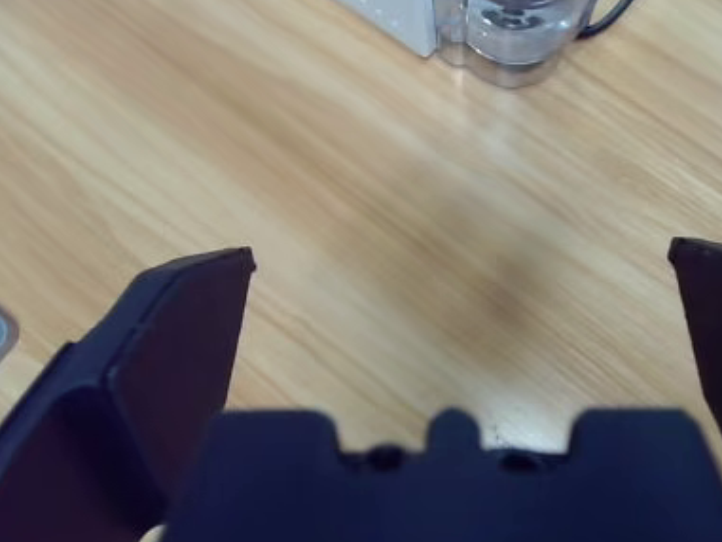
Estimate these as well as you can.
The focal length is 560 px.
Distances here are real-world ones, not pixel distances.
The distance of pixel <387, 298> from pixel <495, 141> is about 114 millimeters.
From the look of it, pixel <431, 340> is 313 millimeters from the camera.
Pixel <567, 268> and pixel <351, 207> sit about 130 millimeters from each other.
The depth of pixel <387, 298> is 322 millimeters.
The distance between the lens and pixel <474, 345> is 308 millimeters.
In the comparison between pixel <567, 268> and pixel <127, 184>, the closer to the camera is pixel <567, 268>.
